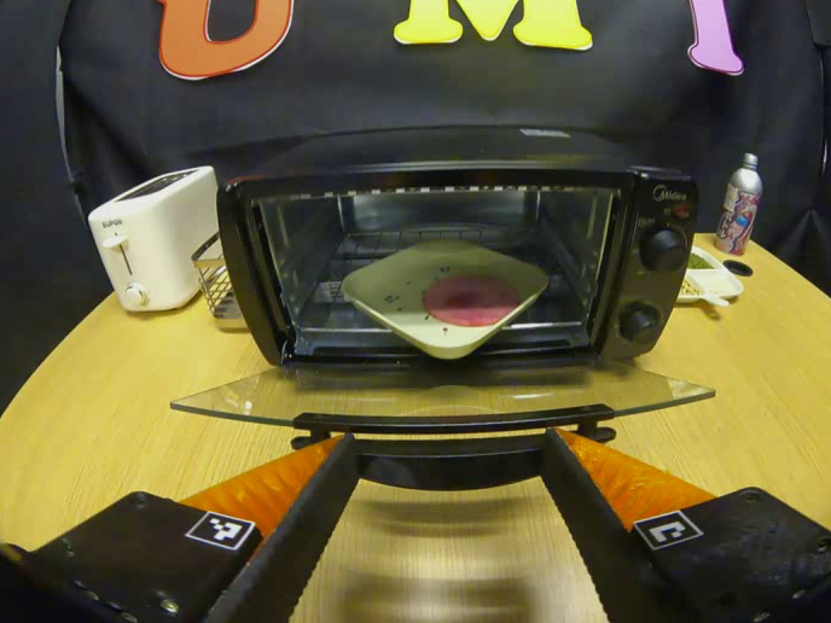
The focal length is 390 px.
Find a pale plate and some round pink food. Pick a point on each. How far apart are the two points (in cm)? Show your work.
Pale plate: pixel (381, 286), depth ~ 31.1 cm
Round pink food: pixel (472, 298), depth ~ 29.6 cm
Offset in the image plane ~ 7.5 cm
Depth offset = 31.1 - 29.6 = 1.5 cm
Distance = sqrt(offset in the image plane**2 + depth offset**2) = sqrt(7.5**2 + 1.5**2) = 7.6 cm
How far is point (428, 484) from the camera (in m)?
0.128
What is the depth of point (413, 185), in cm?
20.5
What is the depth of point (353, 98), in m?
0.503
